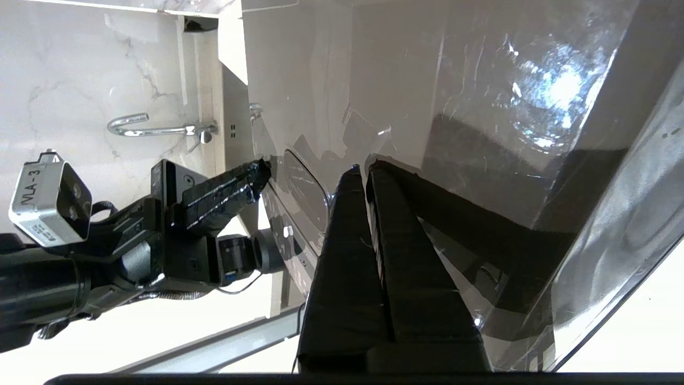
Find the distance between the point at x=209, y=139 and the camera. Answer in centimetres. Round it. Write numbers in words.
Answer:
One hundred twenty-two centimetres
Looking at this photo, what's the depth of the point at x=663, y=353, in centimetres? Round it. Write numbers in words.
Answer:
Twenty-one centimetres
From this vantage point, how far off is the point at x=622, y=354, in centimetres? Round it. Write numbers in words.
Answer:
Twenty-three centimetres
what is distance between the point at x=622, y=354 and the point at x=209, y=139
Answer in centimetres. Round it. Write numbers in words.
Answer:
One hundred twenty-two centimetres
